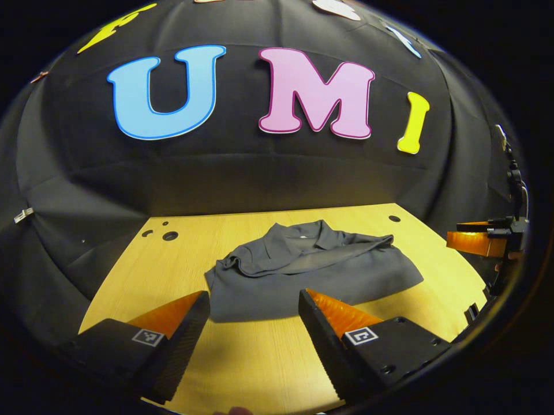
Kindly provide the distance between the grey garment near <314, 271> and the point at <313, 306>. (Unit: inches) Roughly is fine. Leave out the unit.

12

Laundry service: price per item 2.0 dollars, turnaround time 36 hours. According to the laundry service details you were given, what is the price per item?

2.0 dollars

Depth of the grey garment near <314, 271> from the viewer in inches? Roughly is fine. Leave out the unit.

16

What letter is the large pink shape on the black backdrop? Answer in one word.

M

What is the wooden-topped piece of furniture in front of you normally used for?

Putting things on or working at

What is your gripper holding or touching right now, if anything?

The gripper is open and isn't holding anything.

distance from camera to the point at <393, 129> in inches? Roughly is fine. Leave out the unit.

20

